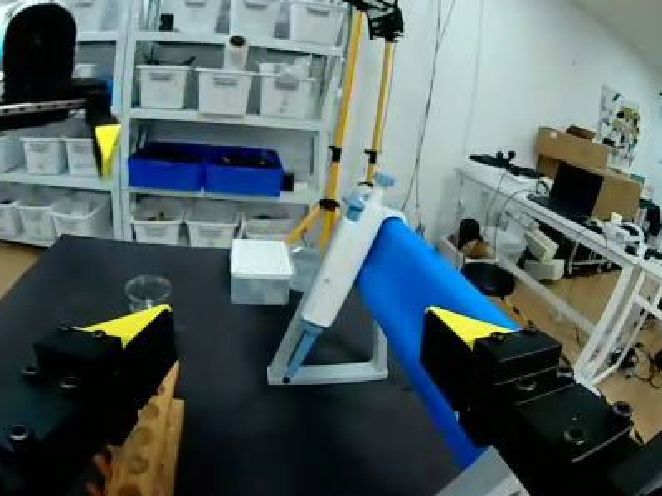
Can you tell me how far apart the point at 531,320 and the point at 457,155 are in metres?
1.44

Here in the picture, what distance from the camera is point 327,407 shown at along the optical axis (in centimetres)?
41.8

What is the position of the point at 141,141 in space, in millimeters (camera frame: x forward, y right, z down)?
(1946, -1219, -653)

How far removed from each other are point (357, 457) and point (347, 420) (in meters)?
0.06

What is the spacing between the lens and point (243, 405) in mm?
397

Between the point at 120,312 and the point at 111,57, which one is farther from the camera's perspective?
the point at 111,57

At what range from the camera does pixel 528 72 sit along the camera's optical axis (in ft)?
8.20

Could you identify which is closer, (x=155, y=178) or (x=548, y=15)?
(x=155, y=178)

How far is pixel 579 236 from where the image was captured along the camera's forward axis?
4.608 ft

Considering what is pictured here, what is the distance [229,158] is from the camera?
81.15 inches

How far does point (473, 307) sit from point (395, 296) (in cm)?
7.6

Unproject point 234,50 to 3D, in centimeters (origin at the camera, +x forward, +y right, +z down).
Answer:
(137.1, -43.4, -89.2)

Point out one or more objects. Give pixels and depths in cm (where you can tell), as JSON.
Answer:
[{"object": "rack", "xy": [141, 481]}, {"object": "white box", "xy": [262, 271], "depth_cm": 58.1}, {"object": "beaker", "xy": [148, 292]}, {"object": "white pipette", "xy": [335, 254], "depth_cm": 29.2}]

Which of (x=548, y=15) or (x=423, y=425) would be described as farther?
(x=548, y=15)

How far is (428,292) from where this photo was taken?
21.6 cm

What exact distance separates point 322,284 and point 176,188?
1652 millimetres

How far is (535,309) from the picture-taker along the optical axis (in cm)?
214.0

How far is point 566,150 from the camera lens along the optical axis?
8.275 feet
